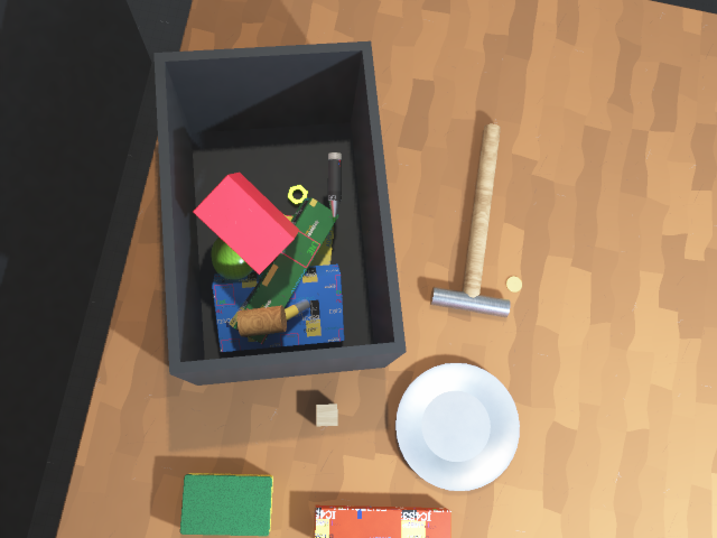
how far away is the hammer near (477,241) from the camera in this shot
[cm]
106.0 cm

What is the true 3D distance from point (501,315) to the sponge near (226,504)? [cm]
45.2 cm

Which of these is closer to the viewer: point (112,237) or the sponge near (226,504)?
The sponge near (226,504)

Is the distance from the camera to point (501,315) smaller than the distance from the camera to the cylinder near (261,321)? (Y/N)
N

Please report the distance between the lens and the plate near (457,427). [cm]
102.4 cm

